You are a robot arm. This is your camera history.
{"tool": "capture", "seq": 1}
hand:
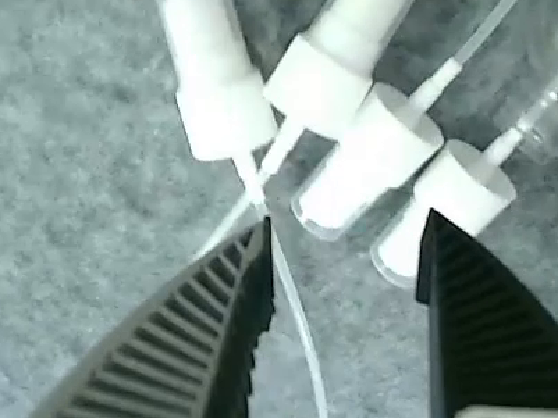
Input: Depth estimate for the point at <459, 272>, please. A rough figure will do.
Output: 113 millimeters
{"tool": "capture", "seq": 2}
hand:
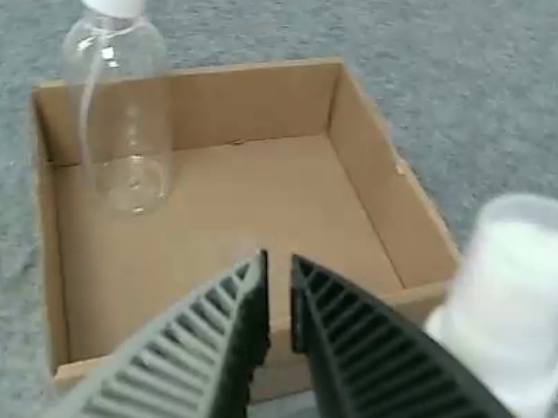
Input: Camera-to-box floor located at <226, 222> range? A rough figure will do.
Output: 417 millimeters
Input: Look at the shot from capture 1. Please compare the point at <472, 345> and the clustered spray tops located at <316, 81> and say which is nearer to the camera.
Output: The point at <472, 345>
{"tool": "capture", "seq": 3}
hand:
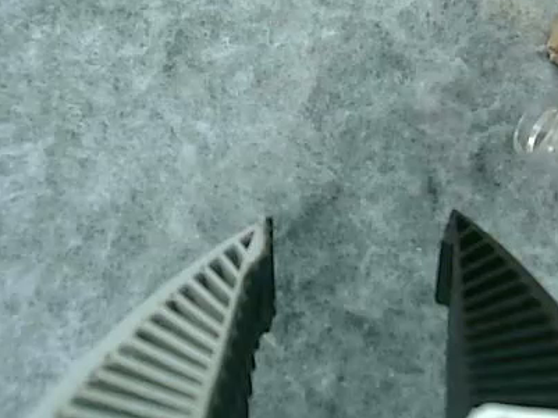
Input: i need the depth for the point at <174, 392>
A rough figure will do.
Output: 93 millimeters
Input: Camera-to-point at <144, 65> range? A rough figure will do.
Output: 173 millimeters
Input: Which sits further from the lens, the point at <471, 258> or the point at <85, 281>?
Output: The point at <85, 281>
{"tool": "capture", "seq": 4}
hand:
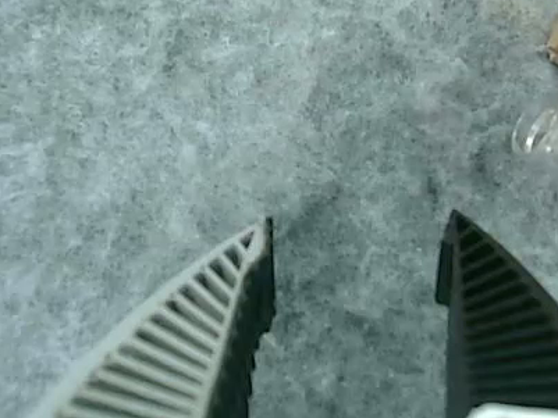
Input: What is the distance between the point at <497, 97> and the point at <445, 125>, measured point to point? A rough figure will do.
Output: 19 millimeters
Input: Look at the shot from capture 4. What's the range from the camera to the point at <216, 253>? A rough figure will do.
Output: 122 millimeters
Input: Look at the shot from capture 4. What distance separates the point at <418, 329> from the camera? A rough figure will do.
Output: 175 millimeters
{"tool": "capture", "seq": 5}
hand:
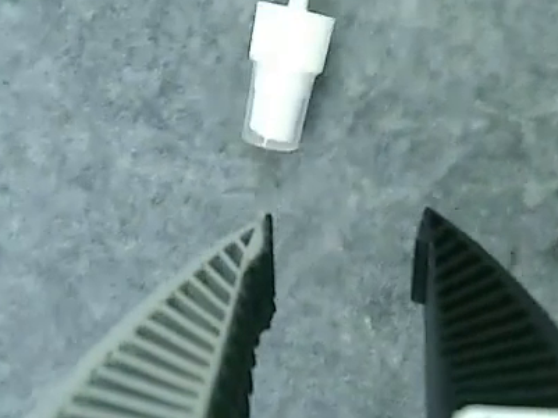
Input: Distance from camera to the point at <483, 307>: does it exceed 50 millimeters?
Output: Yes
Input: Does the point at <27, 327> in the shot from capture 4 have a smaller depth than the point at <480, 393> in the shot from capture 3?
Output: No
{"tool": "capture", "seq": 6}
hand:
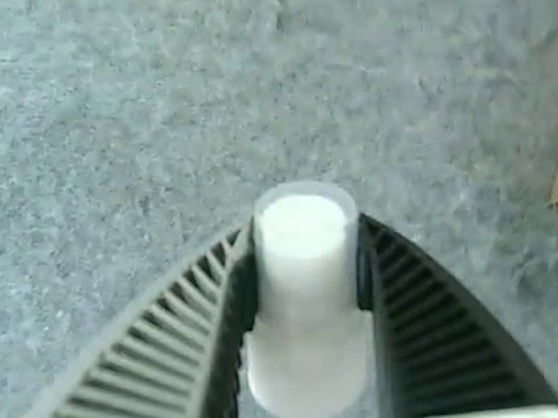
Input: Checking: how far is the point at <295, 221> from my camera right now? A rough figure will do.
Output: 124 millimeters
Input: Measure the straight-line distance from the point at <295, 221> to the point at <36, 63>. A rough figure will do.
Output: 231 millimeters
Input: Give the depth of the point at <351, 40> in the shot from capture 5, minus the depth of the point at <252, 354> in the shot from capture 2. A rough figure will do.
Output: 84 millimeters
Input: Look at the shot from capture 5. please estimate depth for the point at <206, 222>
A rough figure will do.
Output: 217 millimeters
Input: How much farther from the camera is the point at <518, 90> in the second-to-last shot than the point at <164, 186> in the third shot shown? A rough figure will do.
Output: 33 millimeters
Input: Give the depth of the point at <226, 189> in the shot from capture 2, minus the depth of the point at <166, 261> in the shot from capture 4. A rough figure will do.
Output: 258 millimeters
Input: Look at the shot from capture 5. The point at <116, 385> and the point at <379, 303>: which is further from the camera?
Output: The point at <379, 303>
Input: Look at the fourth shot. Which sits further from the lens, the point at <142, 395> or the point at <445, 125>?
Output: The point at <445, 125>
